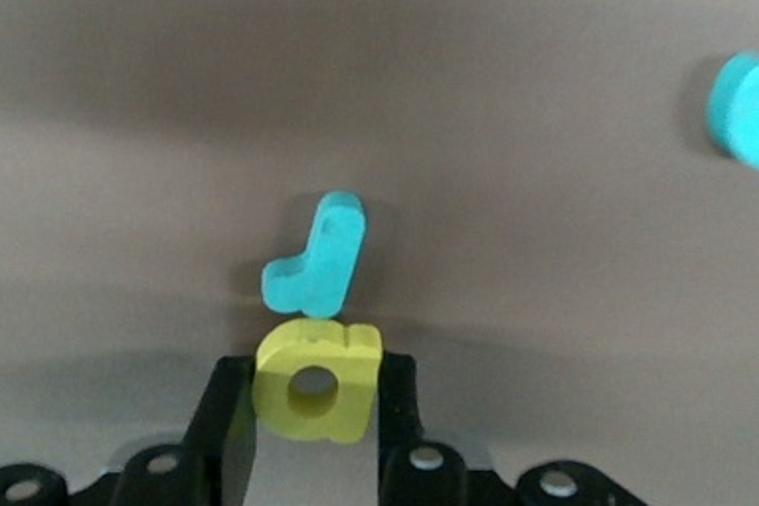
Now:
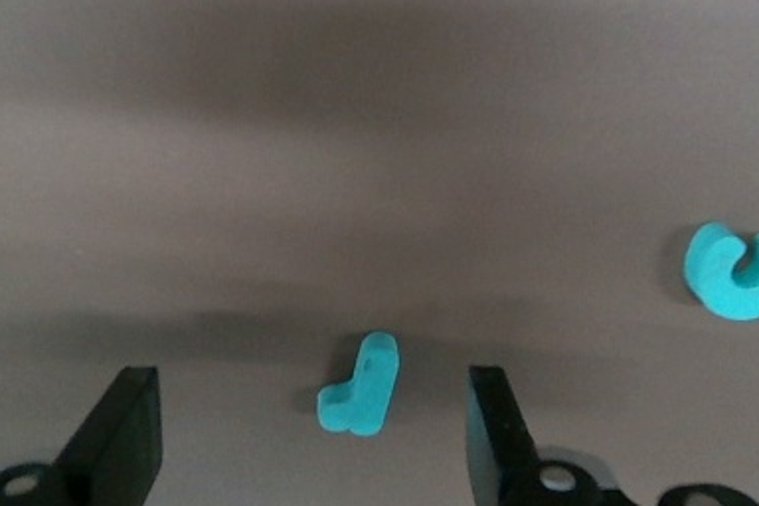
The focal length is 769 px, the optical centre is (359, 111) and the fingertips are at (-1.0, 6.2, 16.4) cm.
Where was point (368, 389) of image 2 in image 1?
[326, 259]
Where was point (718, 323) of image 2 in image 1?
[744, 179]
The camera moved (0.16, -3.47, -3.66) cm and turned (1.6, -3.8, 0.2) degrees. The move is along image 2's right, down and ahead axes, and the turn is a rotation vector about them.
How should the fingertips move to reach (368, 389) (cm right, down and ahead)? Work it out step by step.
Same point in image 1: (326, 259)
Lens distortion: small
Without the rotation = (326, 259) rotated by (-1.6, 3.8, -0.2) degrees = (378, 281)
Disparity in y = 281 - 389 = -108 px
Pixels from centre = 281 - 111 = 170 px
Depth = (focal length * move down - pixels from centre * move ahead) / disparity = (769 * (-3.47) - 170 * (-3.66)) / (-108) = (-2668.43 - (-622.2)) / (-108) = -2046.23 / (-108) = 18.9 cm
Right of the camera = (x - centre x) * depth / focal length = (368 - 359) * 18.9 / 769 = 0.2 cm
Down from the camera = (y - centre y) * depth / focal length = (389 - 111) * 18.9 / 769 = 6.8 cm
Offset = (right, down, depth) - fingertips = (0.2, 6.8, 18.9) - (-1.0, 6.2, 16.4) = (1.2, 0.6, 2.5) cm
Is that point where the fingertips would close? no
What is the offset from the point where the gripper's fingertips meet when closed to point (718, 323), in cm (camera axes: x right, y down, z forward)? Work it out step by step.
Same point in image 1: (744, 179)
Lens distortion: small
Without the rotation = (744, 179) rotated by (-1.6, 3.8, -0.2) degrees = (812, 202)
Disparity in y = 202 - 323 = -121 px
Pixels from centre = 202 - 111 = 91 px
Depth = (focal length * move down - pixels from centre * move ahead) / disparity = (769 * (-3.47) - 91 * (-3.66)) / (-121) = (-2668.43 - (-333.06)) / (-121) = -2335.37 / (-121) = 19.3 cm
Right of the camera = (x - centre x) * depth / focal length = (718 - 359) * 19.3 / 769 = 9.0 cm
Down from the camera = (y - centre y) * depth / focal length = (323 - 111) * 19.3 / 769 = 5.3 cm
Offset = (right, down, depth) - fingertips = (9.0, 5.3, 19.3) - (-1.0, 6.2, 16.4) = (10.0, -0.9, 2.9) cm
Is that point where the fingertips would close? no
